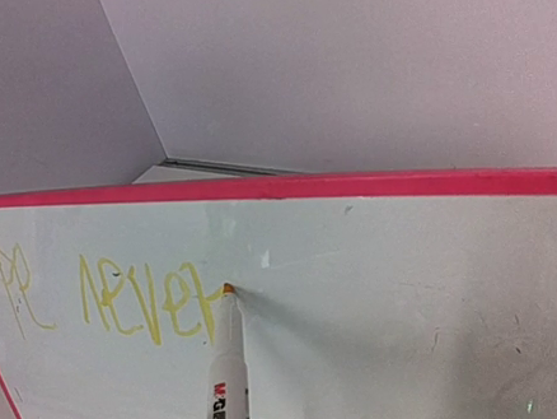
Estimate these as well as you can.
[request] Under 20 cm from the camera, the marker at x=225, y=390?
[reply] Yes
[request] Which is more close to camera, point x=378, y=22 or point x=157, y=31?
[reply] Point x=378, y=22
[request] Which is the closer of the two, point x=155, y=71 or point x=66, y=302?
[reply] Point x=66, y=302
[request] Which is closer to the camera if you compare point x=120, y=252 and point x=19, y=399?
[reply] Point x=120, y=252
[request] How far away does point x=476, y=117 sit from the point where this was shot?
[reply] About 49.3 cm
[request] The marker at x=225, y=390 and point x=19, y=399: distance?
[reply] About 24.0 cm
